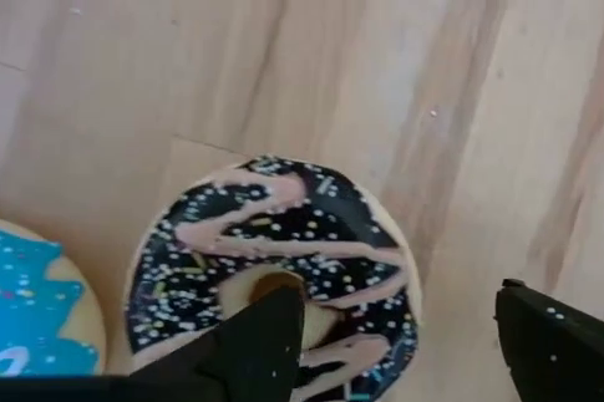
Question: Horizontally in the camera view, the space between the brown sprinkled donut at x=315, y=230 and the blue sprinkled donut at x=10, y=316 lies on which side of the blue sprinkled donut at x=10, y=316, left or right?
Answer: Right.

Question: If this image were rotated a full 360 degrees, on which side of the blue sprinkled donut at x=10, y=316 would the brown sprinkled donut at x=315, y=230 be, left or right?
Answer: Right.

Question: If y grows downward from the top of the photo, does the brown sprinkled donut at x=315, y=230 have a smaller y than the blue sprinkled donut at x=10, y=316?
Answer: Yes.

